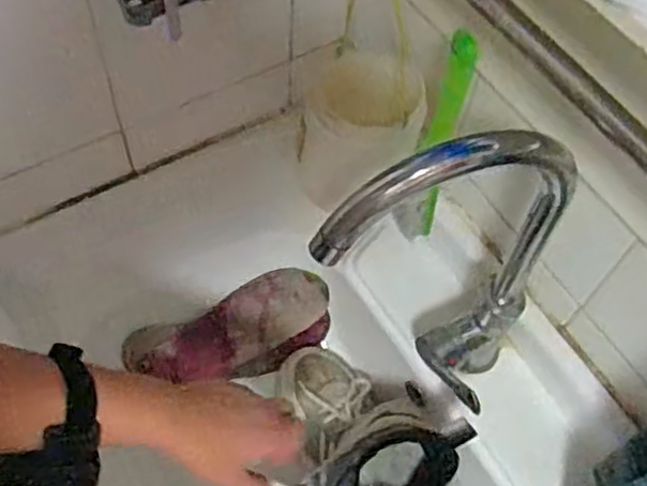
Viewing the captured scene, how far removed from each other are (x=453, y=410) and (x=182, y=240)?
344 millimetres

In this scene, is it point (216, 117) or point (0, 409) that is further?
point (216, 117)

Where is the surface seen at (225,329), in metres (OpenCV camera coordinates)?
(-0.112, 0.099, 0.824)

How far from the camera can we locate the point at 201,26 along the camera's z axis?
2.270ft

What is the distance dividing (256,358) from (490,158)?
471mm

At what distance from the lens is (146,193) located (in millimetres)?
786

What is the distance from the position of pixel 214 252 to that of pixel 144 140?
145mm

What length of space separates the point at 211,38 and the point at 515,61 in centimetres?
29.1

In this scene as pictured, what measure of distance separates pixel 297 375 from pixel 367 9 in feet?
1.26

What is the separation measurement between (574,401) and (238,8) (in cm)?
48.7

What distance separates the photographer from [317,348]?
826mm

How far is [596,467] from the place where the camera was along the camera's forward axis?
660 millimetres

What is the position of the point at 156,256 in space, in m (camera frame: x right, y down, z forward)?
(-0.184, 0.016, 0.803)

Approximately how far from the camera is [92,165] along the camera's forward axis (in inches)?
29.17

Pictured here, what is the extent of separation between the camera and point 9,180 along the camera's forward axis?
0.70 m

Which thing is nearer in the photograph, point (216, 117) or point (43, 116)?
point (43, 116)

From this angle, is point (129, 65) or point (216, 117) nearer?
point (129, 65)

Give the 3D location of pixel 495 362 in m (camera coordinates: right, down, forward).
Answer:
(0.169, 0.119, 0.721)

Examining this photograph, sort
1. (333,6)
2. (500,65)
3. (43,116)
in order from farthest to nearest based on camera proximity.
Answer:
(333,6)
(43,116)
(500,65)

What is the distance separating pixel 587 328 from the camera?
68.4cm

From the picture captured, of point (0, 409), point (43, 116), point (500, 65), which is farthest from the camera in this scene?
point (43, 116)

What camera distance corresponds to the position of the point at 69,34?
0.62 m

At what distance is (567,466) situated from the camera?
678 millimetres
